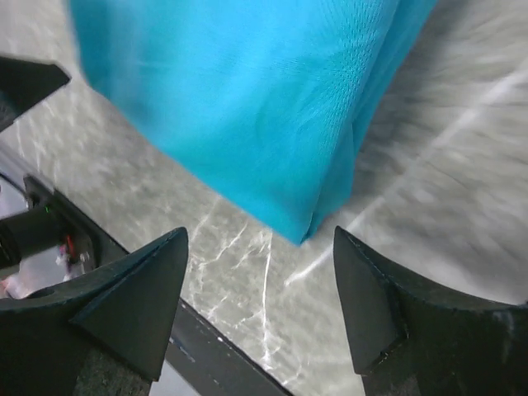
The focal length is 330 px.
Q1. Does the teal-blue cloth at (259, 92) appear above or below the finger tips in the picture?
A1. The teal-blue cloth at (259, 92) appears above the finger tips in the picture.

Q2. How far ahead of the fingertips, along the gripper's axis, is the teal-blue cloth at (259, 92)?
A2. The teal-blue cloth at (259, 92) is 0.033 m ahead.

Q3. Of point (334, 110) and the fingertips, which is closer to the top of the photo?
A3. Point (334, 110) is closer to the top edge than the fingertips.

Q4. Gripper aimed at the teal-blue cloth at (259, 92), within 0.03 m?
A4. nope

